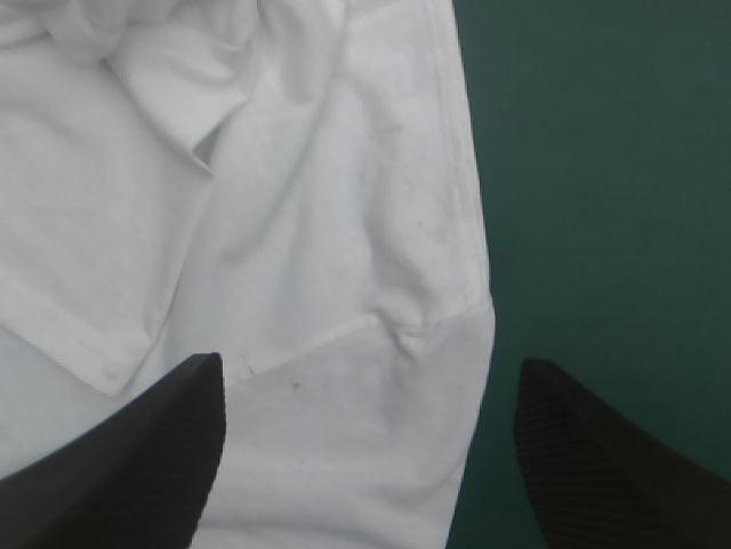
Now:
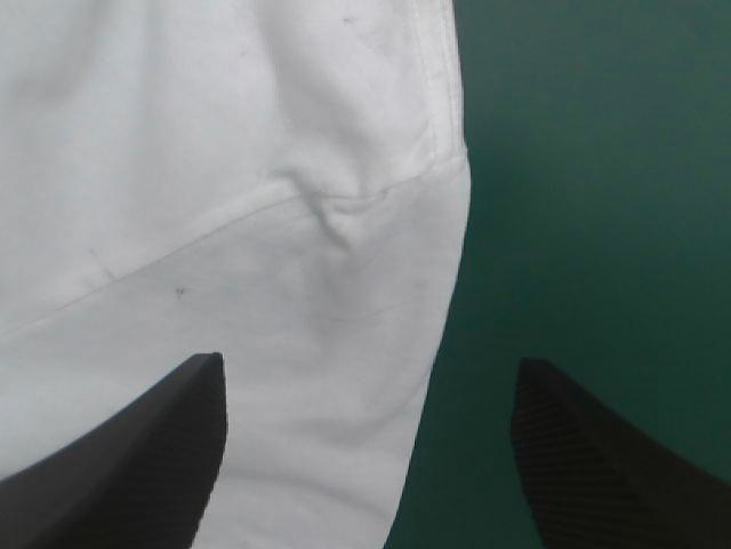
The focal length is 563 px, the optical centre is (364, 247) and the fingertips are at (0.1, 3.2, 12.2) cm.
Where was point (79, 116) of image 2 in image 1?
[250, 273]
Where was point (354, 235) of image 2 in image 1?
[417, 351]
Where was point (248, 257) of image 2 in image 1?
[344, 364]
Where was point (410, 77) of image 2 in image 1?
[456, 256]
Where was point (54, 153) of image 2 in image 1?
[231, 295]
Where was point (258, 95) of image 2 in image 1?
[360, 263]
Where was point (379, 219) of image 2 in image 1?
[435, 341]
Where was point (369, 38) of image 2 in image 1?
[431, 234]
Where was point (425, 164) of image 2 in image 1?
[465, 307]
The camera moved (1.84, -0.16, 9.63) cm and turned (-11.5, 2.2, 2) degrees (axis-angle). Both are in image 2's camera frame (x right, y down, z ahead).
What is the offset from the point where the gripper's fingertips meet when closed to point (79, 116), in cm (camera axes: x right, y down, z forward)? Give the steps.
Match in image 1: (250, 273)
Lens distortion: small
Corrected for the turn = (250, 273) rotated by (11.5, -2.2, -2) degrees = (225, 163)
Parallax in x = 225 - 79 = 146 px
Pixels from centre = 225 - 364 = -139 px
Depth = (focal length * move right - pixels from centre * move ahead) / parallax = (563 * 1.84 - (-139) * 9.63) / 146 = (1035.92 - (-1338.57)) / 146 = 2374.49 / 146 = 16.3 cm
Right of the camera = (x - centre x) * depth / focal length = (79 - 364) * 16.3 / 563 = -8.3 cm
Down from the camera = (y - centre y) * depth / focal length = (116 - 247) * 16.3 / 563 = -3.8 cm
From the fingertips = (right, down, depth) - fingertips = (-8.3, -3.8, 16.3) - (0.1, 3.2, 12.2) = (-8.4, -7.0, 4.1) cm
Would the fingertips close on that exact spot? no
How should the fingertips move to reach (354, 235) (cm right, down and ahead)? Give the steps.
Match in image 1: (417, 351)
Lens distortion: small
Corrected for the turn = (417, 351) rotated by (11.5, -2.2, -2) degrees = (396, 235)
Parallax in x = 396 - 354 = 42 px
Pixels from centre = 396 - 364 = 32 px
Depth = (focal length * move right - pixels from centre * move ahead) / parallax = (563 * 1.84 - 32 * 9.63) / 42 = (1035.92 - 308.16) / 42 = 727.76 / 42 = 17.3 cm
Right of the camera = (x - centre x) * depth / focal length = (354 - 364) * 17.3 / 563 = -0.3 cm
Down from the camera = (y - centre y) * depth / focal length = (235 - 247) * 17.3 / 563 = -0.4 cm
From the fingertips = (right, down, depth) - fingertips = (-0.3, -0.4, 17.3) - (0.1, 3.2, 12.2) = (-0.4, -3.6, 5.1) cm
Would the fingertips close on that exact spot? no
